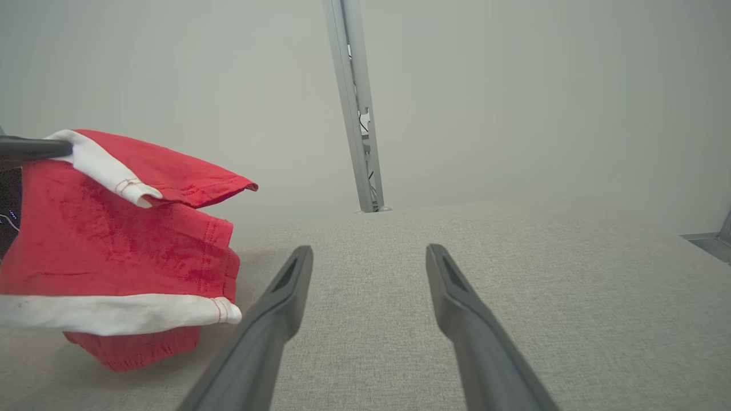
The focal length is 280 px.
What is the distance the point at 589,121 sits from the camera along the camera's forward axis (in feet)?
2.079

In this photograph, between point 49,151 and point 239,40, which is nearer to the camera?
point 49,151

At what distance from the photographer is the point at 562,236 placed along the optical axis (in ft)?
1.076

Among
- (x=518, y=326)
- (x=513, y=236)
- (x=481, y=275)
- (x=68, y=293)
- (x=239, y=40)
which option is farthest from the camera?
(x=239, y=40)

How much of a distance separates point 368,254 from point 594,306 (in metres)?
0.222

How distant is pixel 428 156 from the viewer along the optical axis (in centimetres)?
70.9

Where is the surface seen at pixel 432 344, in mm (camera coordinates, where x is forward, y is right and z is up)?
(218, 53, -110)

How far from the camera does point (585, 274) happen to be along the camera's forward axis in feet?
0.865

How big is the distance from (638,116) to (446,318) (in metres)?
0.834

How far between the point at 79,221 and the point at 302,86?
1.817 feet

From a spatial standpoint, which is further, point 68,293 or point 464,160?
point 464,160

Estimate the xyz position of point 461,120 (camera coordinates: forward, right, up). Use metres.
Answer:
(0.665, 0.230, 0.198)

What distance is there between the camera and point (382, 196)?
769mm

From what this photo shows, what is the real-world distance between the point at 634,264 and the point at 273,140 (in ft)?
2.310

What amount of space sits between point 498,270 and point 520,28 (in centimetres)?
55.2

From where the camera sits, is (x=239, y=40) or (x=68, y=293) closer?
(x=68, y=293)

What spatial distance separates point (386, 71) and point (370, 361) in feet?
1.957

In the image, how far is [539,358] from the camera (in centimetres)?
19.5

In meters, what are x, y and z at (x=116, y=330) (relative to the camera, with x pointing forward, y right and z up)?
(0.178, -0.163, -0.084)

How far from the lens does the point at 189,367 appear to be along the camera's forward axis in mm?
229

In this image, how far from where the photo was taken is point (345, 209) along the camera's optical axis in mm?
782

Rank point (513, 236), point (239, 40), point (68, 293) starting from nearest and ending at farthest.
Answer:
point (68, 293) → point (513, 236) → point (239, 40)

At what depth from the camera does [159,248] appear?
8.32 inches
